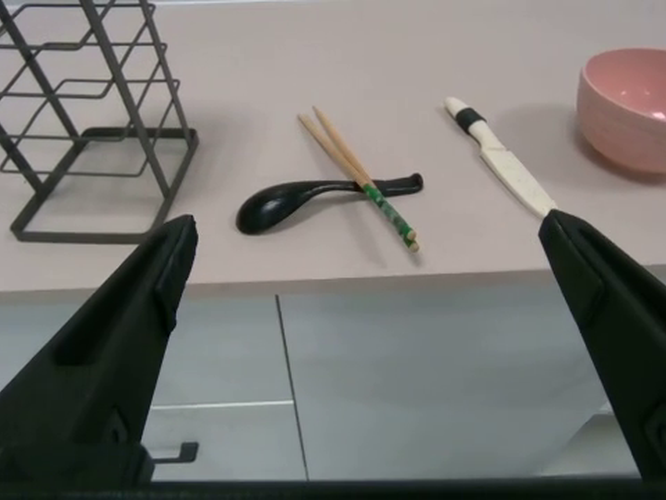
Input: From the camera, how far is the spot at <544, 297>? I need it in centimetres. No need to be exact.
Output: approx. 38 centimeters
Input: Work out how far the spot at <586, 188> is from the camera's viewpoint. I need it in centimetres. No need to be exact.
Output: approx. 41 centimeters
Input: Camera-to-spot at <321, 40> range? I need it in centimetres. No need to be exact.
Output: approx. 65 centimeters
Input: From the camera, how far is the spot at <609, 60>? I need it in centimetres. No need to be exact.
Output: approx. 45 centimeters
